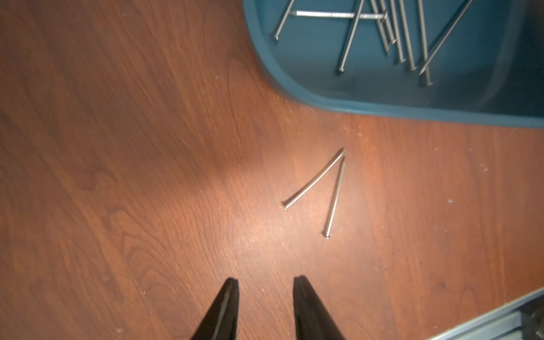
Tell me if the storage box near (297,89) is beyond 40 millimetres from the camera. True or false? True.
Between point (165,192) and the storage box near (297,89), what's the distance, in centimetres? Around 13.7 centimetres.
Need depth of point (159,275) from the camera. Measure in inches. Around 7.1 inches.
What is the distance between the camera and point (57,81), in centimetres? Around 14.1 centimetres.
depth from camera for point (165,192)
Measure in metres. Around 0.165 metres.
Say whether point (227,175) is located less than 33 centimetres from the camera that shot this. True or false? True.
